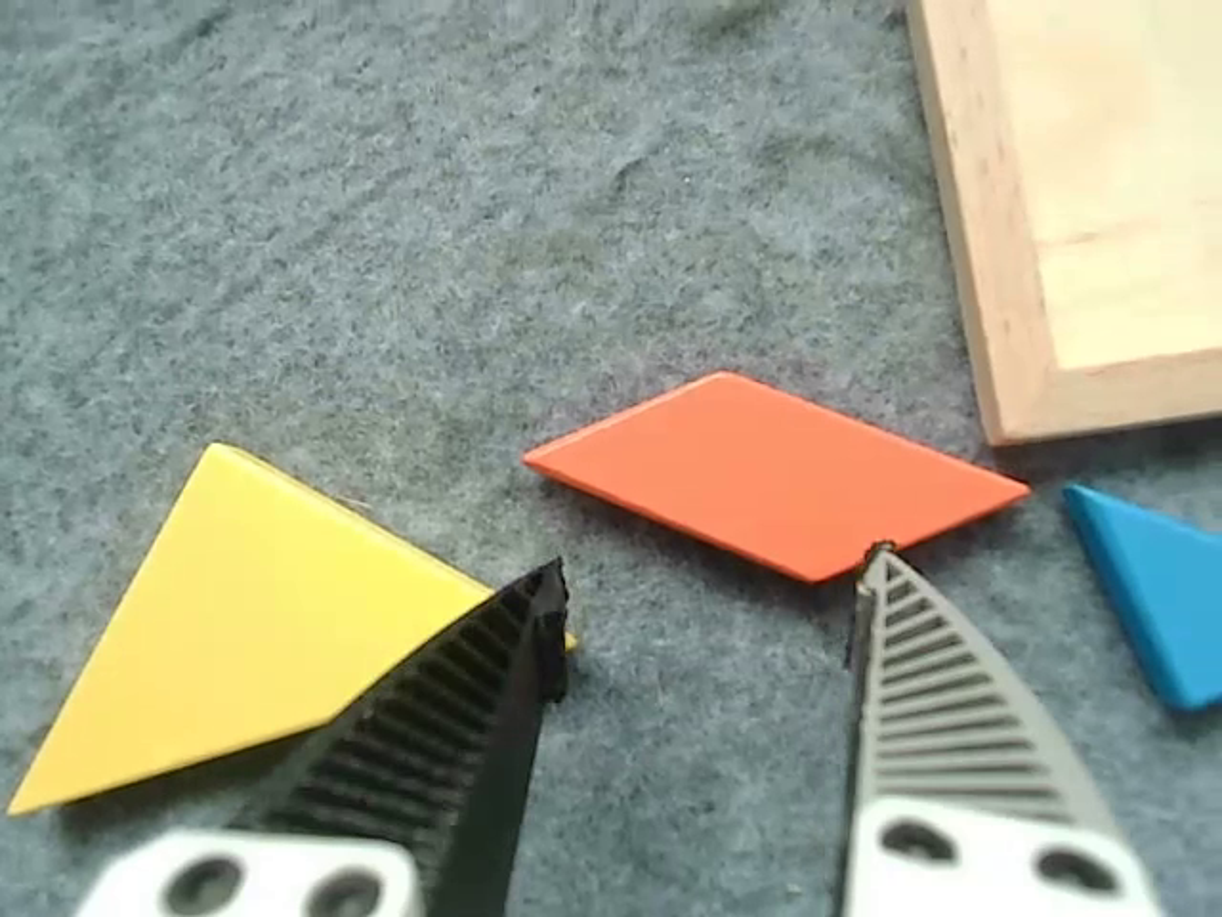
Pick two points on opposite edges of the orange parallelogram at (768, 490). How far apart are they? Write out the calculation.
True size ≈ 2.5 cm
Edge pixels: (744, 556), (804, 399)
Size in pixels = √((804 − 744)² + (556 − 399)²) = 168 px
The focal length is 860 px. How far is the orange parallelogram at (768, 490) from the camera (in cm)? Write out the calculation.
Depth = focal length × true size / size in pixels = 860 × 2.5 / 168 = 12.8 cm
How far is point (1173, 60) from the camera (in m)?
0.134
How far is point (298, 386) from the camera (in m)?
0.147
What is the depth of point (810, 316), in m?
0.138
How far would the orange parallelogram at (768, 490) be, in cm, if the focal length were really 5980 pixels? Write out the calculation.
Depth = focal length × true size / size in pixels = 5980 × 2.5 / 168 = 89.0 cm
